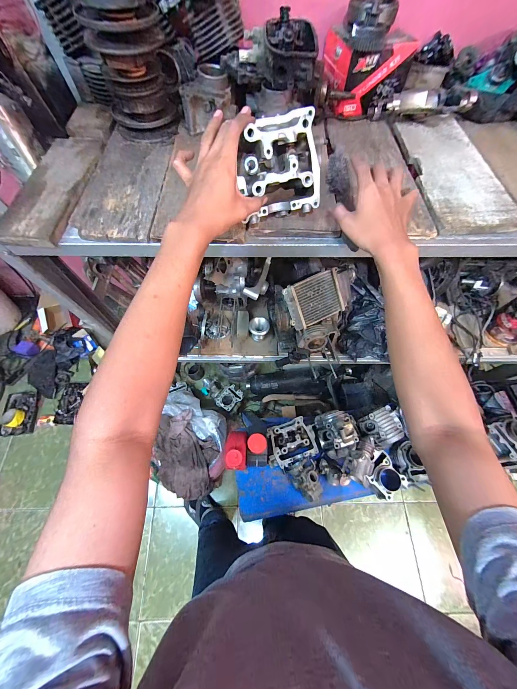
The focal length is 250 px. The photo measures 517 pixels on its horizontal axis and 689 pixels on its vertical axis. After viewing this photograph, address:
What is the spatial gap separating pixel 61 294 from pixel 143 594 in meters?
1.247

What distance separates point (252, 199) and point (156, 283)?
0.182 m

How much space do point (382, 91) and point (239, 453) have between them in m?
0.961

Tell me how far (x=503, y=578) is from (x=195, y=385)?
4.355 ft

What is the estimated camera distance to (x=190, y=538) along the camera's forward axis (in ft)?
3.812

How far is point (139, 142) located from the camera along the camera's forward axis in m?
0.576

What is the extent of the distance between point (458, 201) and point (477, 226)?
71 mm

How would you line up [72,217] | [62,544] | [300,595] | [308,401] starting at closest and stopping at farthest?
1. [62,544]
2. [300,595]
3. [72,217]
4. [308,401]

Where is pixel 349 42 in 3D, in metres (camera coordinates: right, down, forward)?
(0.198, -0.654, 0.552)

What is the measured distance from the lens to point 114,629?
0.547 ft

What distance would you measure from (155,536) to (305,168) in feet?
4.833

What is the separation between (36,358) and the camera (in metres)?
1.446

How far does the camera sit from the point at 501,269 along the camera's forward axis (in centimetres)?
99.4

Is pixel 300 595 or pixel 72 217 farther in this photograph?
pixel 72 217

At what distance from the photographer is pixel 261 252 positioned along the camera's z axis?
48.7 cm

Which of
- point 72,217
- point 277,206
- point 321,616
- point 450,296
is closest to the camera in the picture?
point 321,616

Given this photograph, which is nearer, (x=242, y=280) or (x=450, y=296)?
(x=242, y=280)

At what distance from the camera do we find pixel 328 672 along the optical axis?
18.1cm

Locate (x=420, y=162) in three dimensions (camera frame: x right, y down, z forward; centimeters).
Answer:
(35.3, -39.9, 55.7)

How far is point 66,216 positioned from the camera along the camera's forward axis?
0.467 metres

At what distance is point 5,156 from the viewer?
24.27 inches

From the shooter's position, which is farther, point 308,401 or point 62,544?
point 308,401

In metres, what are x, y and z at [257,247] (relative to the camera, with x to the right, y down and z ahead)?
(-0.001, -0.183, 0.481)
